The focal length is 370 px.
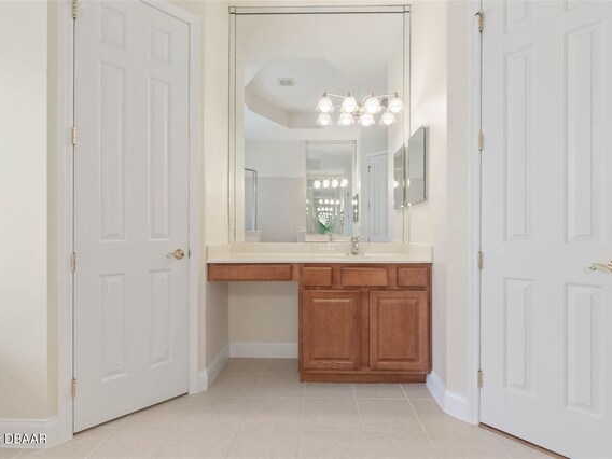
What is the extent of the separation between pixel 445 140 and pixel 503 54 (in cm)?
51

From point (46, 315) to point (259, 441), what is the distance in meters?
1.24

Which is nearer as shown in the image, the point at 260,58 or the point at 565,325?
the point at 565,325

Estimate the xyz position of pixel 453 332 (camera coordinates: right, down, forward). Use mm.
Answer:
(854, 597, 2145)

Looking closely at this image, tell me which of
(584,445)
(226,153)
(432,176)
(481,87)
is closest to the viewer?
(584,445)

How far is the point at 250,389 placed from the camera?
2527mm

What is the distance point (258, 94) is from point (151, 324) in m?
2.06

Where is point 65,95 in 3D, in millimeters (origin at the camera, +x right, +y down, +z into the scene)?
(-1229, -685, 1887)

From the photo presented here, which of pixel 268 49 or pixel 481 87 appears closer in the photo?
pixel 481 87

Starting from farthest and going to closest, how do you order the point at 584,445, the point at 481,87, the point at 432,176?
1. the point at 432,176
2. the point at 481,87
3. the point at 584,445

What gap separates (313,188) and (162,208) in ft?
4.42

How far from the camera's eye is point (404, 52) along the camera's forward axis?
3.07m

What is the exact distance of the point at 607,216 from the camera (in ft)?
5.26

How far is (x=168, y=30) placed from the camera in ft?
7.56

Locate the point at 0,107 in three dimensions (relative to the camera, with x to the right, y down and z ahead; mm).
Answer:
(-1511, -605, 1828)

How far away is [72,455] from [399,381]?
1959 millimetres

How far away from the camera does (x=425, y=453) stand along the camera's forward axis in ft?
5.87

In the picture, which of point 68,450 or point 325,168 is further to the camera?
point 325,168

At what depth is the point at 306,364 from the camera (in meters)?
2.58

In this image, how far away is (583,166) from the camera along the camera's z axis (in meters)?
1.68

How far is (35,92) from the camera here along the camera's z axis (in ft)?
5.99

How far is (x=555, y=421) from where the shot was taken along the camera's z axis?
1763 millimetres

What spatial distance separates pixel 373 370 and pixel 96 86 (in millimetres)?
2429
